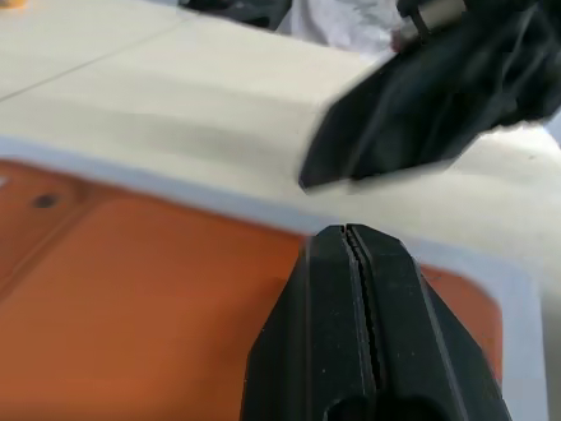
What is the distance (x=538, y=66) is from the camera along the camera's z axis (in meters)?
0.147

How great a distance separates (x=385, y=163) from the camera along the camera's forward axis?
13.9 centimetres

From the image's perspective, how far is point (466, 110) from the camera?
0.141 metres

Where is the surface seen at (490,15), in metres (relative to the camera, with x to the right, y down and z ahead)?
(0.059, -0.055, 0.137)

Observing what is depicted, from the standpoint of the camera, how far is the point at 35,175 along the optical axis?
166mm

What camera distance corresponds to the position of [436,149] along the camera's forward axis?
5.59 inches

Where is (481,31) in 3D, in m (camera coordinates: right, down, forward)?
(0.056, -0.051, 0.138)

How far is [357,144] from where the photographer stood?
5.20 inches

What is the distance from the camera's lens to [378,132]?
0.133 metres

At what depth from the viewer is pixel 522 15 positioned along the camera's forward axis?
135mm

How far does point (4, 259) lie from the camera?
0.440 ft

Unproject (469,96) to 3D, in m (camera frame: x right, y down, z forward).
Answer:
(0.055, -0.033, 0.142)
